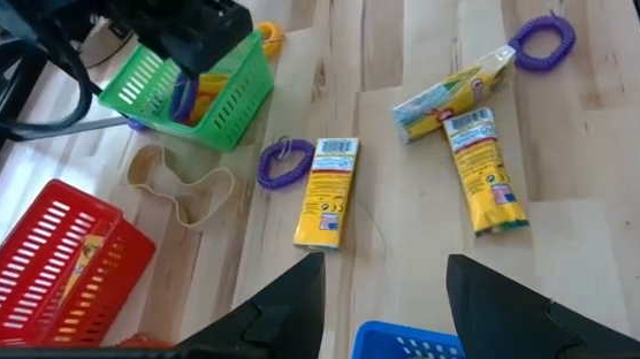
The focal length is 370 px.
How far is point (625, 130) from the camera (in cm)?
25.3
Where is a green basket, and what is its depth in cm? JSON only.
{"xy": [136, 93], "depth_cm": 39.2}
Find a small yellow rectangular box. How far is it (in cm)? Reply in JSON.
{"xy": [318, 235], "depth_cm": 27.5}
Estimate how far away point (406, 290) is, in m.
0.255
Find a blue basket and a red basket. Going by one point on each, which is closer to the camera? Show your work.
Blue basket: at (389, 343), depth ≈ 20.5 cm
Red basket: at (31, 317), depth ≈ 34.4 cm
Comparison: 20.5 < 34.4
Answer: blue basket
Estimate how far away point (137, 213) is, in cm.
36.6
